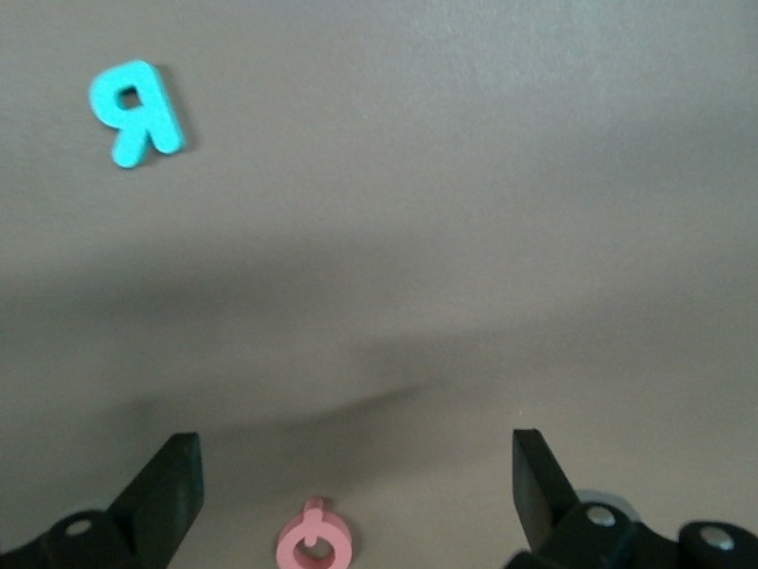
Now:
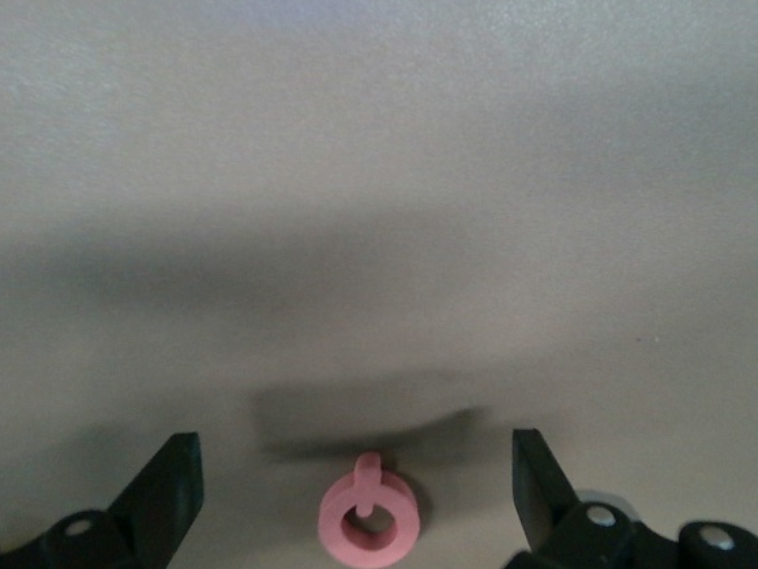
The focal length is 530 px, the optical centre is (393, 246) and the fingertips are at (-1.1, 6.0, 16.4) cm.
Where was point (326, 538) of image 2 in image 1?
[282, 563]
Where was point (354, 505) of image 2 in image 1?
[303, 537]
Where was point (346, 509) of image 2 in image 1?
[297, 540]
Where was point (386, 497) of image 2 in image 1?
[326, 531]
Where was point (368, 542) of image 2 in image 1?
[314, 565]
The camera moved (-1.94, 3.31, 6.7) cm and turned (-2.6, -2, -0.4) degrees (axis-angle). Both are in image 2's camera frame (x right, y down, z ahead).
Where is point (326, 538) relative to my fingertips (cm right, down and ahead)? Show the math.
In image 1: (282, 563)
Lens distortion: small
With the camera's turn undone = (282, 563) rotated by (2.6, 2, 0.4) degrees = (302, 529)
Disparity in x = 302 - 326 = -24 px
Pixels from centre = 302 - 393 = -91 px
Depth = (focal length * move right - pixels from centre * move ahead) / disparity = (530 * (-1.94) - (-91) * 6.7) / (-24) = (-1028.2 - (-609.7)) / (-24) = -418.5 / (-24) = 17.4 cm
Right of the camera = (x - centre x) * depth / focal length = (326 - 393) * 17.4 / 530 = -2.2 cm
Down from the camera = (y - centre y) * depth / focal length = (538 - 246) * 17.4 / 530 = 9.6 cm
From the fingertips = (right, down, depth) - fingertips = (-2.2, 9.6, 17.4) - (-1.1, 6.0, 16.4) = (-1.1, 3.6, 1.0) cm
Would closing now pinch that exact spot? no
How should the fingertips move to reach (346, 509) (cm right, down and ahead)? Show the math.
In image 1: (297, 540)
Lens distortion: small
With the camera's turn undone = (297, 540) rotated by (2.6, 2, 0.4) degrees = (316, 507)
Disparity in x = 316 - 346 = -30 px
Pixels from centre = 316 - 393 = -77 px
Depth = (focal length * move right - pixels from centre * move ahead) / disparity = (530 * (-1.94) - (-77) * 6.7) / (-30) = (-1028.2 - (-515.9)) / (-30) = -512.3 / (-30) = 17.1 cm
Right of the camera = (x - centre x) * depth / focal length = (346 - 393) * 17.1 / 530 = -1.5 cm
Down from the camera = (y - centre y) * depth / focal length = (509 - 246) * 17.1 / 530 = 8.5 cm
From the fingertips = (right, down, depth) - fingertips = (-1.5, 8.5, 17.1) - (-1.1, 6.0, 16.4) = (-0.4, 2.5, 0.7) cm
Would closing now pinch that exact spot? no
